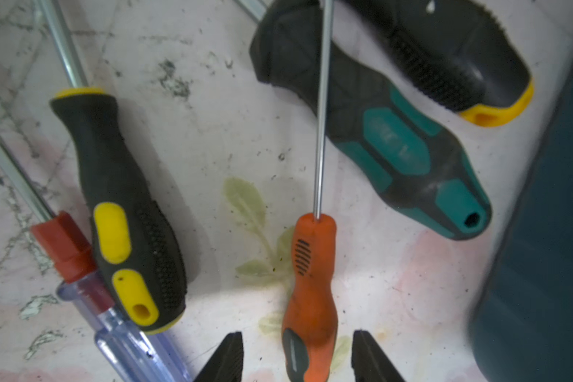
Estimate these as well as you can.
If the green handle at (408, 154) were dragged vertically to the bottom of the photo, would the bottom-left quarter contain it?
No
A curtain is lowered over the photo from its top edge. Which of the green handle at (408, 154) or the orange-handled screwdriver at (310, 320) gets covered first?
The green handle
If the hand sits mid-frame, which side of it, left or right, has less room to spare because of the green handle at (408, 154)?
Right
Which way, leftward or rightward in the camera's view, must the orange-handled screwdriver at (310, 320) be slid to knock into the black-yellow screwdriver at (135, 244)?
Leftward
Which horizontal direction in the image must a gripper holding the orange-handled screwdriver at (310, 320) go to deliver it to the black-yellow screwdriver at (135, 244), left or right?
Left
